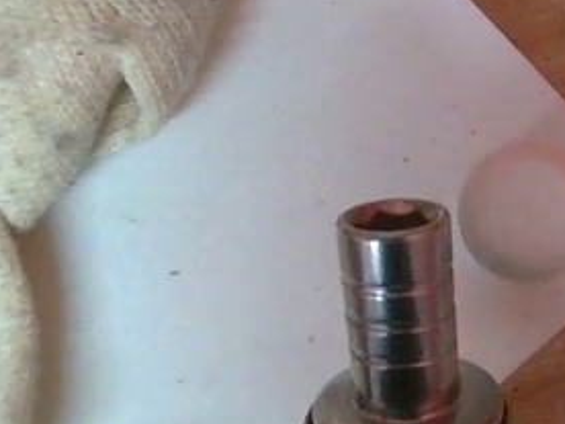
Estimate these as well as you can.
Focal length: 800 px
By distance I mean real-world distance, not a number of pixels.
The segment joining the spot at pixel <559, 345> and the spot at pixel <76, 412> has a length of 3.5 inches.
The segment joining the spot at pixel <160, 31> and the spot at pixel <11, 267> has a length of 1.8 inches.
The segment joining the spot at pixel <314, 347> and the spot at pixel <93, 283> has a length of 1.6 inches.
